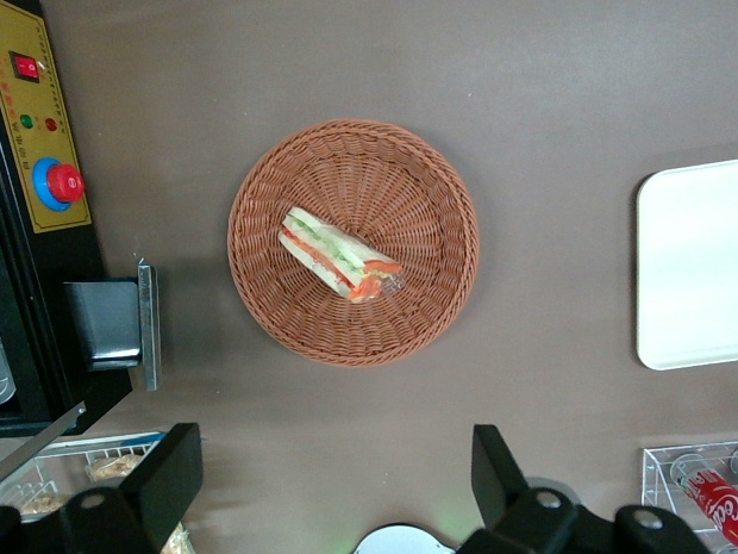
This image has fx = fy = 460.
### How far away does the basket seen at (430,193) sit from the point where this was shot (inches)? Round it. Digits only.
22

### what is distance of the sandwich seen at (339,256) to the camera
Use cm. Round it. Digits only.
49

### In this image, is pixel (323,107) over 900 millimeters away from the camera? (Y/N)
N

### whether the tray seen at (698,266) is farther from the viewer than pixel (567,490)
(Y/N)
N

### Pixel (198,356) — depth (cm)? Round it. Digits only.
64

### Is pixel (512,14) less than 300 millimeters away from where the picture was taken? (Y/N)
N

